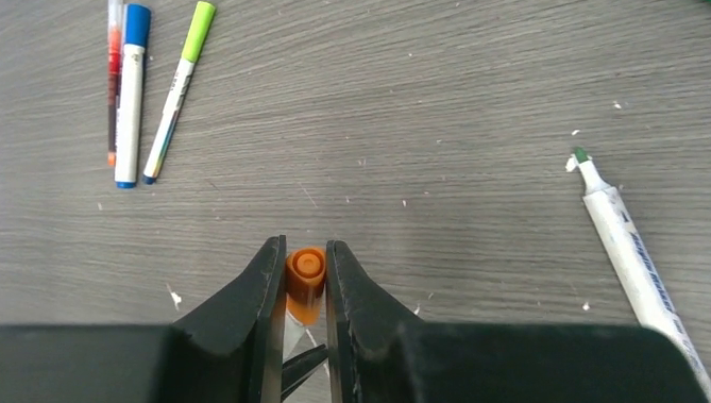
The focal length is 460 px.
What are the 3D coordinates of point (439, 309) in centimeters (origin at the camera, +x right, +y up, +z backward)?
(4.2, -5.5, -23.9)

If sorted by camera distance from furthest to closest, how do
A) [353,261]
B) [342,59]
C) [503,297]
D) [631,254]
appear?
[342,59] > [503,297] > [631,254] > [353,261]

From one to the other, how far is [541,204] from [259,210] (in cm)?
16.6

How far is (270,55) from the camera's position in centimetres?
28.9

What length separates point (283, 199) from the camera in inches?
11.23

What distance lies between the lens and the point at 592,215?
20.1 centimetres

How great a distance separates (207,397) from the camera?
0.157 feet

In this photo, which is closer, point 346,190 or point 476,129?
point 476,129

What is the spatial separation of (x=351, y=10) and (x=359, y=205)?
0.366 feet

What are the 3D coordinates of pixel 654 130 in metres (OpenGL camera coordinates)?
(0.120, 0.029, -0.195)

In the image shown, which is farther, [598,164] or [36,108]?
[36,108]

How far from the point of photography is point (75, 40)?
1.311 ft

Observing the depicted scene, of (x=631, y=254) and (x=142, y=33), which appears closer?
(x=631, y=254)

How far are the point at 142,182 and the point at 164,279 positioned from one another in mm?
79

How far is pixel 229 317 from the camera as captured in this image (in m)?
0.082

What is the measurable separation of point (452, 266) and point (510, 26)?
118 mm

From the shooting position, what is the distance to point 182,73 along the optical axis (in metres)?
0.317

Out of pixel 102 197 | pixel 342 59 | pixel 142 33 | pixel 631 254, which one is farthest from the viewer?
pixel 102 197

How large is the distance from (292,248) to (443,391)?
25.6cm

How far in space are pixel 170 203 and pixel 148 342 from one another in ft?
1.077

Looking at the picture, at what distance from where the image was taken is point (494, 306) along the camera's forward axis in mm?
226

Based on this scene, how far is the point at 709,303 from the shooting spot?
18.8 cm

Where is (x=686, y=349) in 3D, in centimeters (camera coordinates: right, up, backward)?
(12.5, -5.6, -18.5)
